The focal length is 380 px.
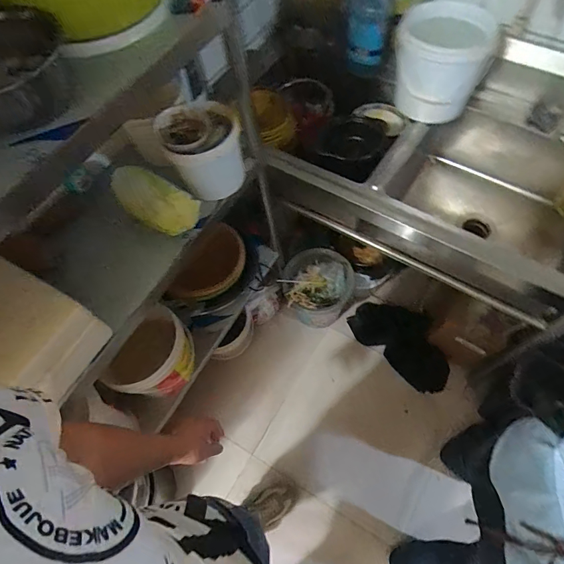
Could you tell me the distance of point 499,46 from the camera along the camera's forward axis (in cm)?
94.3

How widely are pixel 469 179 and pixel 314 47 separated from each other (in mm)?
647

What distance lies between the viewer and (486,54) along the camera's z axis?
960 mm

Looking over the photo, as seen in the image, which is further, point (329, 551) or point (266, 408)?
point (266, 408)

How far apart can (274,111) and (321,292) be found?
66.1 centimetres

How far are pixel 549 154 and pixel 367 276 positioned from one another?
27.67 inches

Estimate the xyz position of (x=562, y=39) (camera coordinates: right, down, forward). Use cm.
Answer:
(72.0, -62.0, 96.1)

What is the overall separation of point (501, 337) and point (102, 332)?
118.3 cm

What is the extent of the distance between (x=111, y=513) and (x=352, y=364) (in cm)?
139.4

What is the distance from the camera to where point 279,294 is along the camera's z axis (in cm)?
156.6

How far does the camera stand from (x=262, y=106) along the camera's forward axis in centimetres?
123.7

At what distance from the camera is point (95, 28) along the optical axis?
2.165ft

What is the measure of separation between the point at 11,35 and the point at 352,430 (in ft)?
4.832

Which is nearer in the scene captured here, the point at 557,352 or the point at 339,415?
the point at 557,352

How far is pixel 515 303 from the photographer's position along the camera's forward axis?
97.9cm

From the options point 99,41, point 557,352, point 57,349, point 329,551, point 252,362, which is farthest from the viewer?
point 252,362

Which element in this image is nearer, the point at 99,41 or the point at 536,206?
the point at 99,41

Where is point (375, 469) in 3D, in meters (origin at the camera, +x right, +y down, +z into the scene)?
(0.360, 0.724, 1.394)

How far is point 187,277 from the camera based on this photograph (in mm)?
1148

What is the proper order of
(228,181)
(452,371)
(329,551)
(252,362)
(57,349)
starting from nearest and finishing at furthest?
(57,349) → (228,181) → (329,551) → (452,371) → (252,362)

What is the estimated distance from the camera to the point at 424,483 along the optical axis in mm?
1317

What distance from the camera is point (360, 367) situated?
157.2cm

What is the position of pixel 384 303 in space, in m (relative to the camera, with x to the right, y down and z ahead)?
(0.455, 0.096, 1.628)
